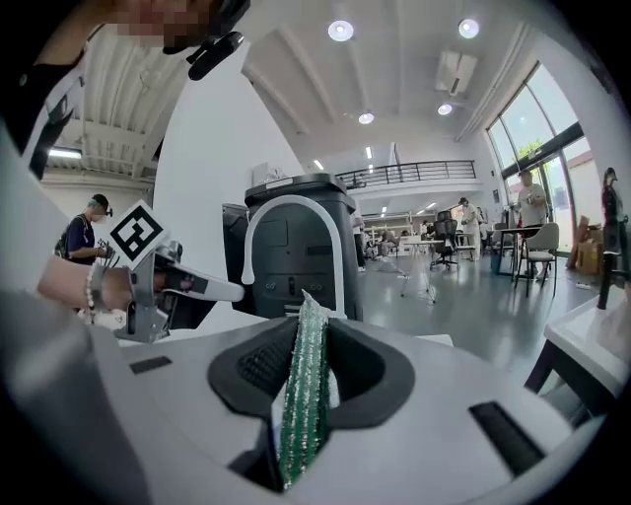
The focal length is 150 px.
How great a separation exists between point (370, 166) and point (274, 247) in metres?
6.13

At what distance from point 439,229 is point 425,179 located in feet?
11.04

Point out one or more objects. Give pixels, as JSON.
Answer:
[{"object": "scrubber", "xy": [303, 396]}]

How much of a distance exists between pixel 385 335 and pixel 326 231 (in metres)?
0.56

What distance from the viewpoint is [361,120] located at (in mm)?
4160

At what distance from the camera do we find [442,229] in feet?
7.96

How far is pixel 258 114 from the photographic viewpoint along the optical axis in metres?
2.05

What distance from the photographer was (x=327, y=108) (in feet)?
13.16

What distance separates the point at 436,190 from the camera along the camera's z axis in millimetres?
4389

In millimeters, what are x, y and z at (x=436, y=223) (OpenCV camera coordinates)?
(2488, -449, 2541)

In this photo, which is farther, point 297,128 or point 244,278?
point 297,128

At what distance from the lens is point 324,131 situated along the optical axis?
4737mm

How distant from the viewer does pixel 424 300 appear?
58.86 inches

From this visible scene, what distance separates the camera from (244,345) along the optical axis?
61 millimetres

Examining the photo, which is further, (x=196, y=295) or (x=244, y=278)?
(x=244, y=278)

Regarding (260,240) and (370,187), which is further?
(370,187)

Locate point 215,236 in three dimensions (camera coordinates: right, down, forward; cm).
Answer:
(-40.4, -3.6, 53.5)

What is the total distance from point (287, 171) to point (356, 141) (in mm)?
3687
